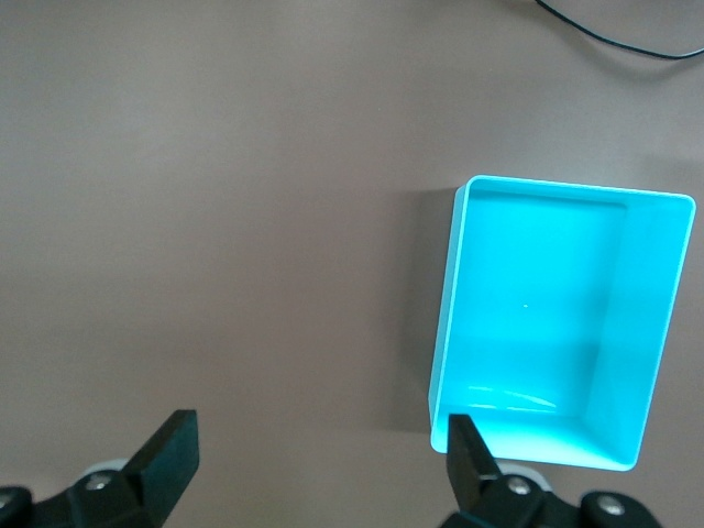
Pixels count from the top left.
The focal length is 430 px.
[INFO] camera-to-pixel (166, 140) distance: 54.3 cm
[INFO] pixel (567, 289) camera range: 55.9 cm
[INFO] distance camera to pixel (428, 278): 56.3 cm
